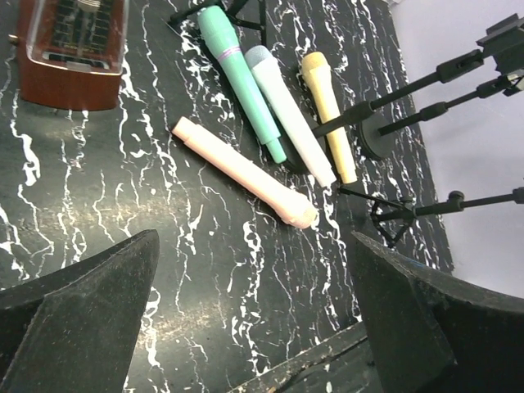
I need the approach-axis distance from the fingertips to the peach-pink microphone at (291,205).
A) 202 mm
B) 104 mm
A) 202 mm
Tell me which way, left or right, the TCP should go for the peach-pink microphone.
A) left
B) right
B) right
